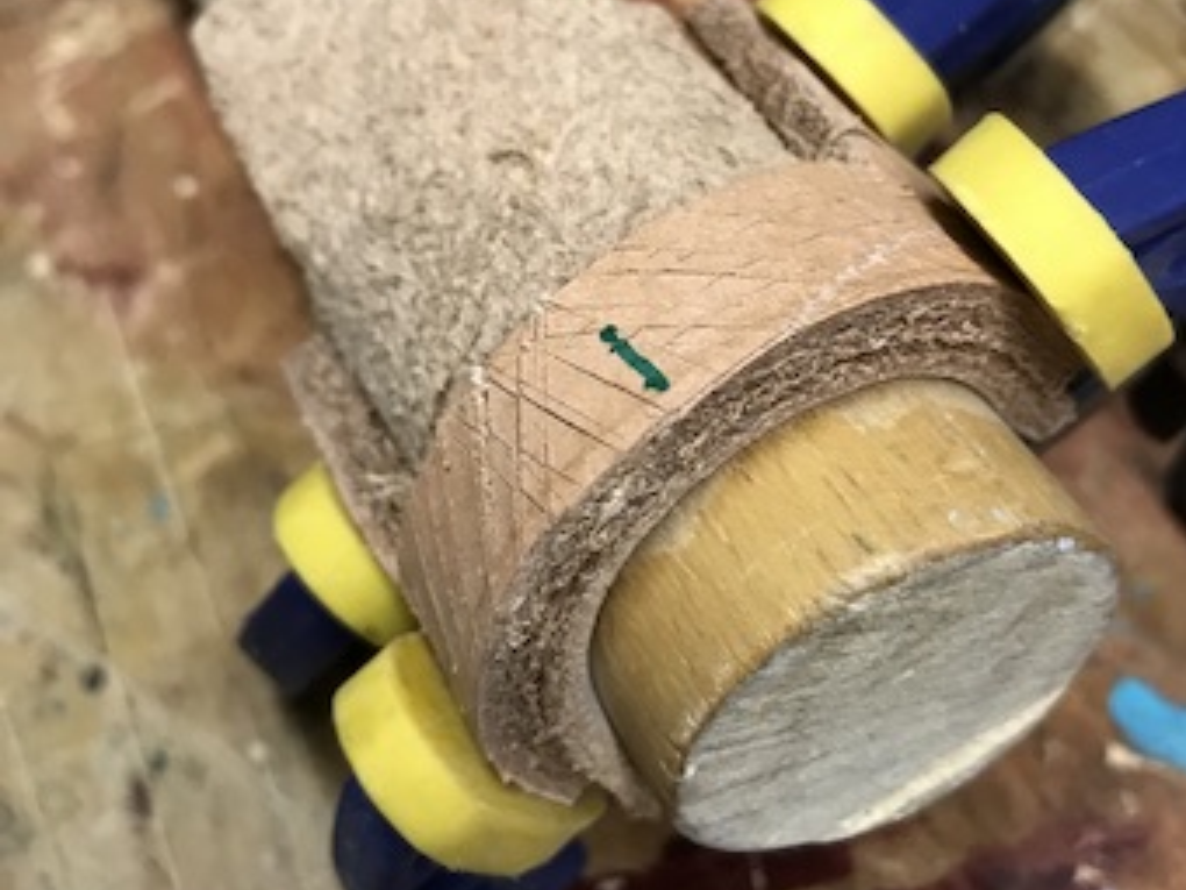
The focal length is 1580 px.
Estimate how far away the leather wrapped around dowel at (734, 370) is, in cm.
14.5
